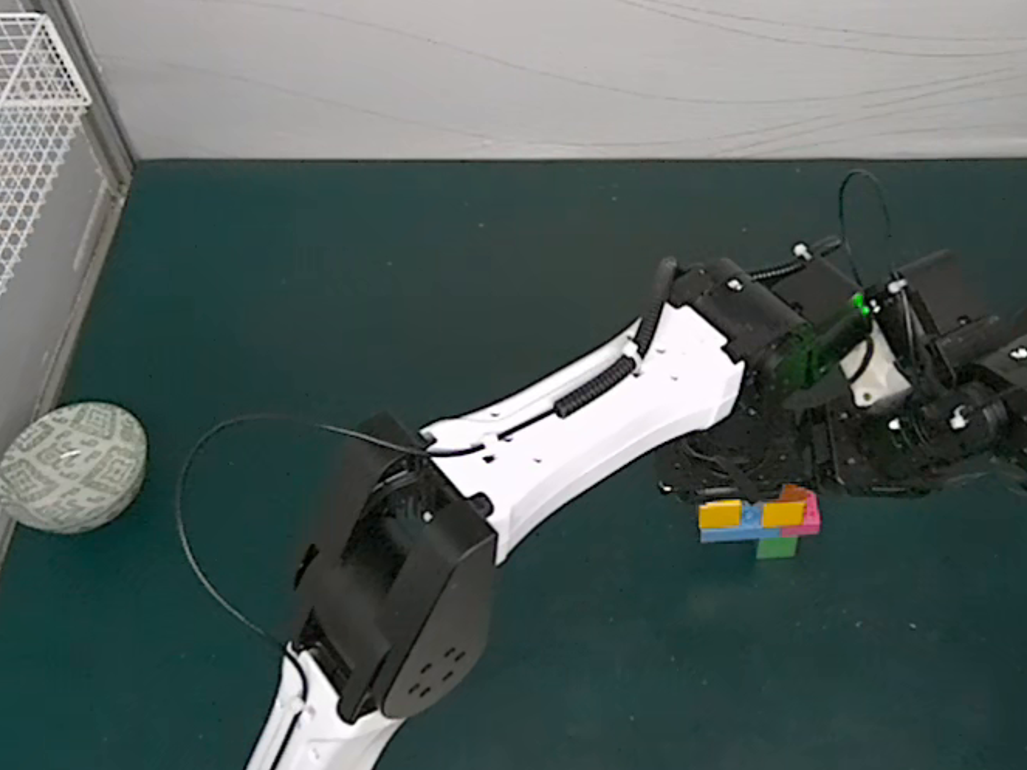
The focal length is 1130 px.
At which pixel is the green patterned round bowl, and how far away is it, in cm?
(65, 468), 97.8 cm
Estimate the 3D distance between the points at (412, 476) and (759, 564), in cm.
46.8
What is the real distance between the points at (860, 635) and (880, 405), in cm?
23.0
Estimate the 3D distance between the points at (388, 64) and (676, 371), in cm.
68.9
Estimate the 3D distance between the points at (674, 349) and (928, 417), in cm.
16.6
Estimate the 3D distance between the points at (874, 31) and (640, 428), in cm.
71.5
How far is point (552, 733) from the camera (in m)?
0.853
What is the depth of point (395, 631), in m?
0.526
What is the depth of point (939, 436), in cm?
66.5
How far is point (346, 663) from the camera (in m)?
0.551
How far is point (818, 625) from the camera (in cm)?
91.0
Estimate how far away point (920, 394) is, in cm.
74.5
